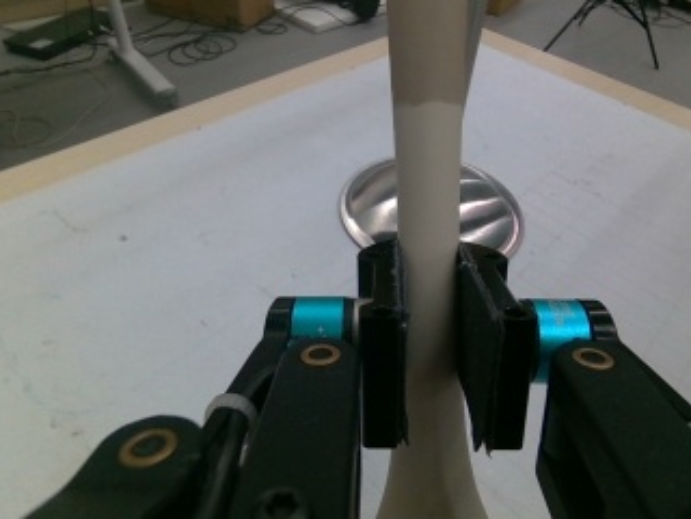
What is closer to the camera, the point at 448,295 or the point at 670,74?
the point at 448,295

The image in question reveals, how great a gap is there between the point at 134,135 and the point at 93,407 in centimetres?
27.8

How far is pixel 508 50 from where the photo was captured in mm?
642

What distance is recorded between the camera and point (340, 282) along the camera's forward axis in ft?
1.058

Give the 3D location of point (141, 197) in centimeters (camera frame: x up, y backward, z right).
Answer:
(4.8, -37.6, -15.7)

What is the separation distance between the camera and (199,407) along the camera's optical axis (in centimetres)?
25.9

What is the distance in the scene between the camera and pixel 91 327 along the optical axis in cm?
29.3

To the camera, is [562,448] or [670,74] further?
[670,74]

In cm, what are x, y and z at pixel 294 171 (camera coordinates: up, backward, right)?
(7.5, -40.7, -4.2)

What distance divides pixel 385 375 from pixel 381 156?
14.47 inches

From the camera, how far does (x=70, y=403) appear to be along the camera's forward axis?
259mm

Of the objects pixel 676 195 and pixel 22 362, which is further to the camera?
pixel 676 195

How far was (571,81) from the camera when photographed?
556 mm

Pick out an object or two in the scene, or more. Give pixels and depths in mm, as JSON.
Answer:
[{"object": "utensil", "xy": [432, 130], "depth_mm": 86}]

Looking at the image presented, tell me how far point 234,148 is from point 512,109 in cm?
29.8

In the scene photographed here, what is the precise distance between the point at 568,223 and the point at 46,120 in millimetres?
1722

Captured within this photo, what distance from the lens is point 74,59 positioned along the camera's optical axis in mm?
1878

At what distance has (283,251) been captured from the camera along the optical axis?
341 millimetres
